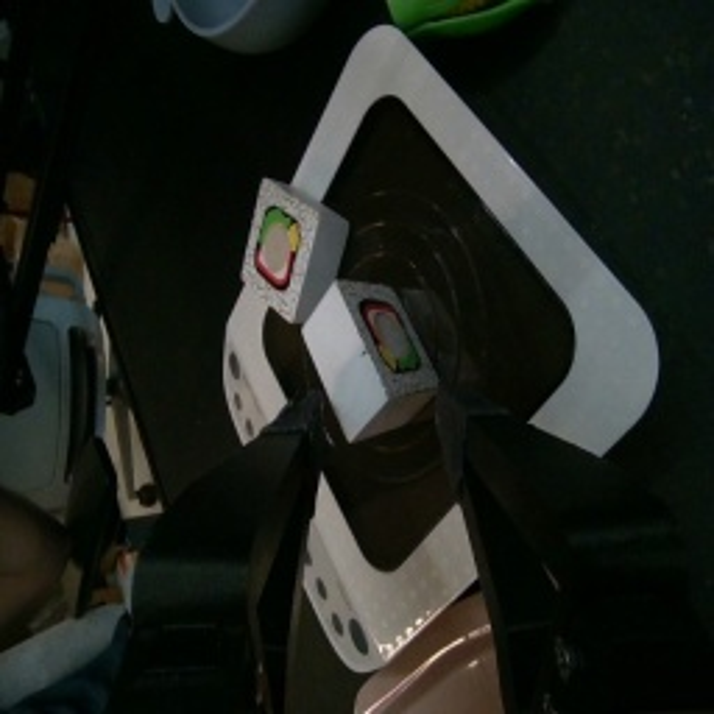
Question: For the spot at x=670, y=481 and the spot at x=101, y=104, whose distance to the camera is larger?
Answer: the spot at x=101, y=104

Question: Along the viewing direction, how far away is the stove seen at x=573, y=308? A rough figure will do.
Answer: roughly 14 centimeters

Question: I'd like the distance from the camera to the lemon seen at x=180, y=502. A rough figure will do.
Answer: not in the image

